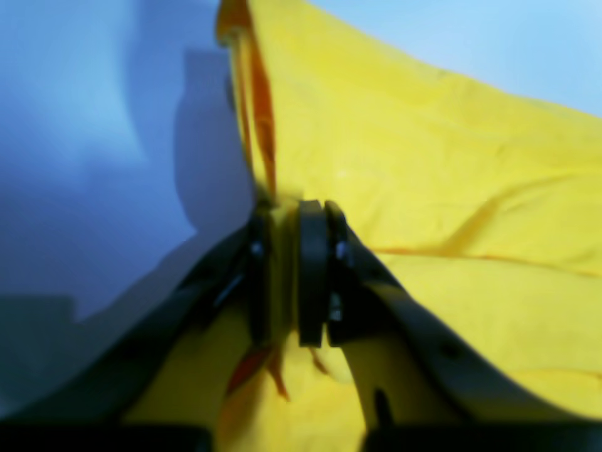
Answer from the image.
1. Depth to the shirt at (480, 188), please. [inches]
6.1 in
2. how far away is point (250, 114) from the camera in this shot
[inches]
5.0 in
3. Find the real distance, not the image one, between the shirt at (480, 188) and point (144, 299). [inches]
6.0 in
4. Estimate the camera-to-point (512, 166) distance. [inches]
6.3 in
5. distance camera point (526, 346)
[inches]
6.1 in
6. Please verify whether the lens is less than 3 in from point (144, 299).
No
